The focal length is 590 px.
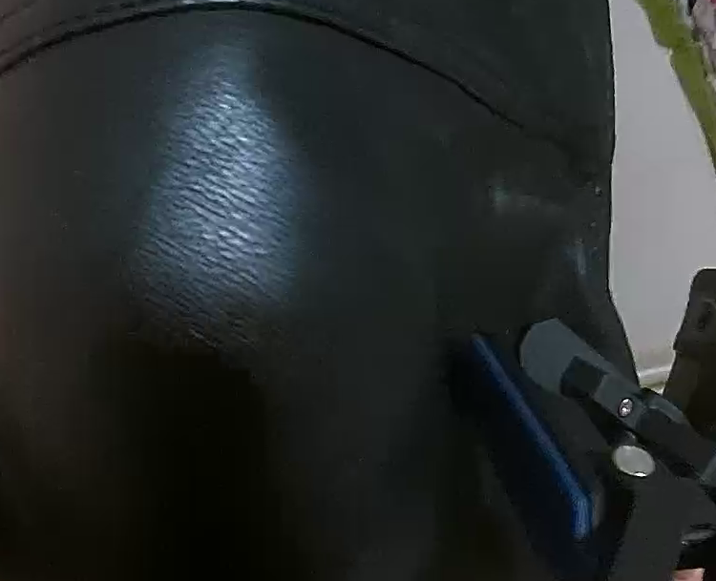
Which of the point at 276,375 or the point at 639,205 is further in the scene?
the point at 639,205

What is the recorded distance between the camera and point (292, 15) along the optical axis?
0.258 ft

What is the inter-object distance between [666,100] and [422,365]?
1.68 meters

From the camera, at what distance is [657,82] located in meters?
1.44

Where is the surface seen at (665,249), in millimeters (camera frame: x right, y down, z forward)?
(879, -75, 1501)

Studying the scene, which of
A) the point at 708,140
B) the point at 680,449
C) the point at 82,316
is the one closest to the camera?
the point at 82,316

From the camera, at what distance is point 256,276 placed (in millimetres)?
76

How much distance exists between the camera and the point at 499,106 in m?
0.11

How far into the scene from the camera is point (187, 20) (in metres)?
0.07

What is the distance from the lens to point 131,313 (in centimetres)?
7.1

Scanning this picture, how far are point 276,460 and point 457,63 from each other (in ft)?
0.25

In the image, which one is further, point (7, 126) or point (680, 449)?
point (680, 449)

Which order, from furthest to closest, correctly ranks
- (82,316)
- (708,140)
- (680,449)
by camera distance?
(708,140), (680,449), (82,316)

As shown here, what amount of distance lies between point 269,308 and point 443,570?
0.207 ft

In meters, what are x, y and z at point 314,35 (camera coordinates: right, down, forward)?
(-0.006, -0.037, 0.081)

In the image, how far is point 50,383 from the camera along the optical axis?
2.83 inches

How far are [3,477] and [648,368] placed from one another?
5.704 ft

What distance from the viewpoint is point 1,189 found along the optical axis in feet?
0.24

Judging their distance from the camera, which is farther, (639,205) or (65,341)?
(639,205)

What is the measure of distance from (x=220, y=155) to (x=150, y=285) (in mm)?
20

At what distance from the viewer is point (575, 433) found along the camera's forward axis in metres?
0.09

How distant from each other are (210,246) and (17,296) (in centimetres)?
3.0

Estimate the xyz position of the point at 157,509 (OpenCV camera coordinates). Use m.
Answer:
(-0.025, 0.031, 0.073)
